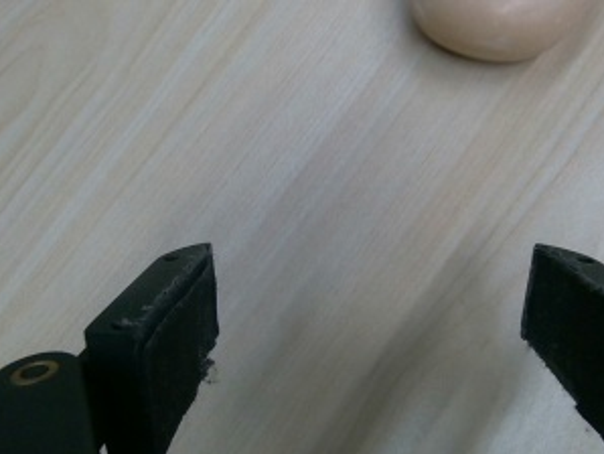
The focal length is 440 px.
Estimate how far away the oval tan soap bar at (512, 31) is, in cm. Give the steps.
Actual span ≈ 4.1 cm
Edge pixels: (424, 31), (566, 31)
Span in the image = 566 − 424 = 142 px
Depth = focal length × actual span ÷ span in the image = 440 × 4.1 ÷ 142 = 12.7 cm
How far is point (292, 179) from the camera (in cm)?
14.2
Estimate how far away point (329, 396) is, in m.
0.129
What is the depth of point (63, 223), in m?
0.146
